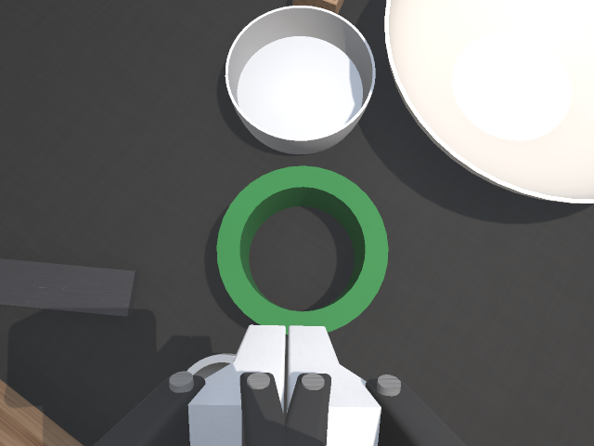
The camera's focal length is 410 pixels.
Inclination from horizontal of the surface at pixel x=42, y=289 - 0°
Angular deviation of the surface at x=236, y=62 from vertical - 5°
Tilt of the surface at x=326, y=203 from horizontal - 90°
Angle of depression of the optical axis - 78°
